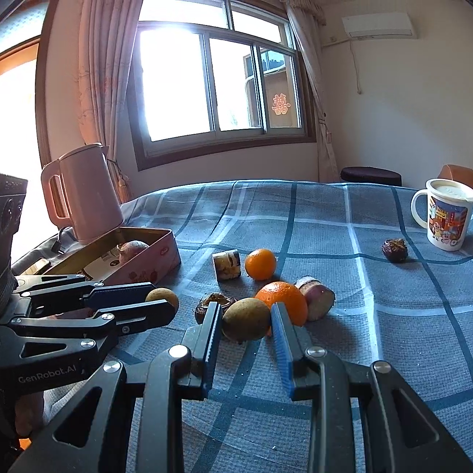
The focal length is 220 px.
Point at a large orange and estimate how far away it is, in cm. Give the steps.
Position in the image: (279, 291)
Edge pixels: (265, 285), (307, 314)
Span in pixels = sqrt((307 - 265)^2 + (314 - 285)^2) = 51 px
Physical span ≈ 4.0 cm
Distance = focal length * physical span / span in pixels = 220 * 4.0 / 51 = 17.3 cm
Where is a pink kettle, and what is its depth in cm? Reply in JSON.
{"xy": [87, 196], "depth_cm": 41.0}
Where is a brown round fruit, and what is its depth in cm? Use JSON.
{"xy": [246, 319], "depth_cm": 11.6}
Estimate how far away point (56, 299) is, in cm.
11.6
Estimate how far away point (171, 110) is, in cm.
119.7
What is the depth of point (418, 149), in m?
1.529
